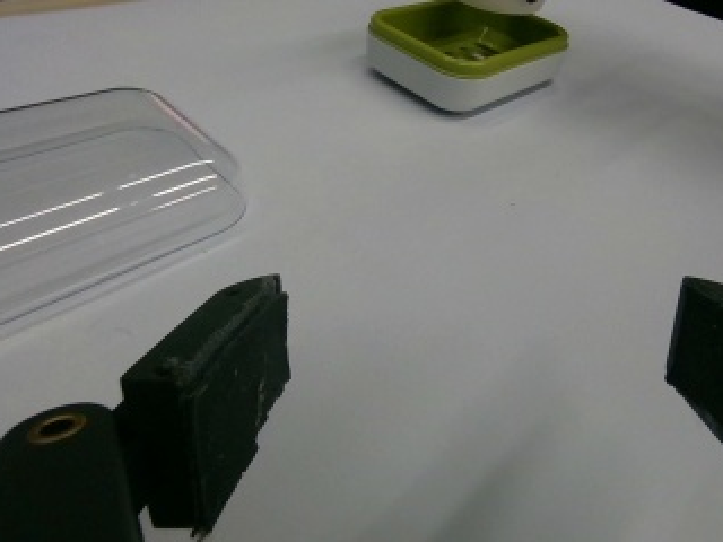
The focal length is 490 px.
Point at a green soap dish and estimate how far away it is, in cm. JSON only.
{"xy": [477, 44], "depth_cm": 37.1}
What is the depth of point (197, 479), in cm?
6.5
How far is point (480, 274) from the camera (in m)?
0.219
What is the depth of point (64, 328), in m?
0.169
